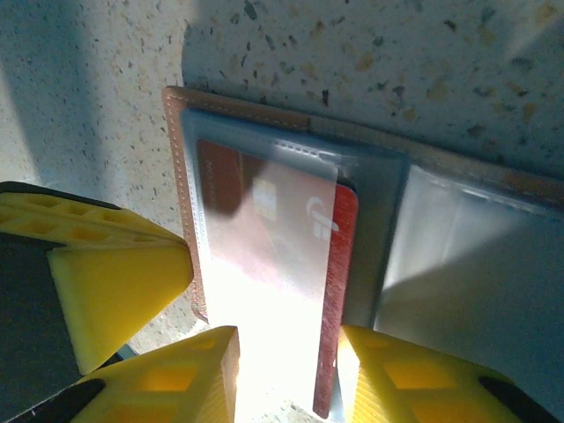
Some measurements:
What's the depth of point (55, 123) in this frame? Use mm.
approximately 209 millimeters
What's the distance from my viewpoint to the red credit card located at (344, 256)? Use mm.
approximately 83 millimeters
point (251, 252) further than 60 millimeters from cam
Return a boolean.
true
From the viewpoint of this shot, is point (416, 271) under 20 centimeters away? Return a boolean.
true
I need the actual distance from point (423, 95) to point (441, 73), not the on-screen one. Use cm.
approximately 0.5 centimeters
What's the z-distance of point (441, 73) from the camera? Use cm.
approximately 6.3 centimeters
